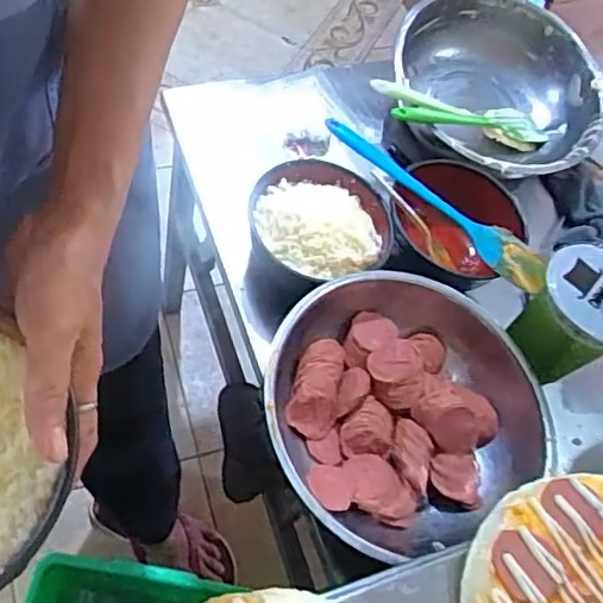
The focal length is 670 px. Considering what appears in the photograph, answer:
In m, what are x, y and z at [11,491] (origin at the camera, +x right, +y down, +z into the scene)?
(-0.139, 0.088, 0.323)

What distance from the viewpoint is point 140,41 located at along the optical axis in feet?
1.09

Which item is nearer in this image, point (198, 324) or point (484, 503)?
point (484, 503)

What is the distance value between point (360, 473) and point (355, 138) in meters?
0.33

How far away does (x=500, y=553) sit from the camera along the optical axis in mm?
431

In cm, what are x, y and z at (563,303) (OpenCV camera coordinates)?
(21.2, -0.2, 56.8)

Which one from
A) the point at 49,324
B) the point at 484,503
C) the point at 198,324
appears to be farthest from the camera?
the point at 198,324

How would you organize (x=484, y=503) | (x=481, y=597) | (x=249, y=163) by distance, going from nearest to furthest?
1. (x=481, y=597)
2. (x=484, y=503)
3. (x=249, y=163)

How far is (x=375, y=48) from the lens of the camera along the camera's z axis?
171.2cm

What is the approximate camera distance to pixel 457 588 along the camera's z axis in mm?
427

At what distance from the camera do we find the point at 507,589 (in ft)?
1.38

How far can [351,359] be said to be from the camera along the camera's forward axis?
24.78 inches

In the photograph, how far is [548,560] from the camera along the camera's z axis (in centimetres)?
43.4

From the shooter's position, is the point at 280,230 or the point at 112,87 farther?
the point at 280,230

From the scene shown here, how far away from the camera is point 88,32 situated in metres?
0.34

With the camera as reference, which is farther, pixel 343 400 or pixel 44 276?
pixel 343 400

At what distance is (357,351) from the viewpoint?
63.2cm

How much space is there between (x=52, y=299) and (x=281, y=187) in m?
0.39

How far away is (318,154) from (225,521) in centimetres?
60.7

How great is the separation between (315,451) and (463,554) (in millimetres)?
187

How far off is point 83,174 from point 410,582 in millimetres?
309

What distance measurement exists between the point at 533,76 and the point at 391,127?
0.706 ft

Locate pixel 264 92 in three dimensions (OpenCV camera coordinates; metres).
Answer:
(-0.047, -0.263, 0.803)
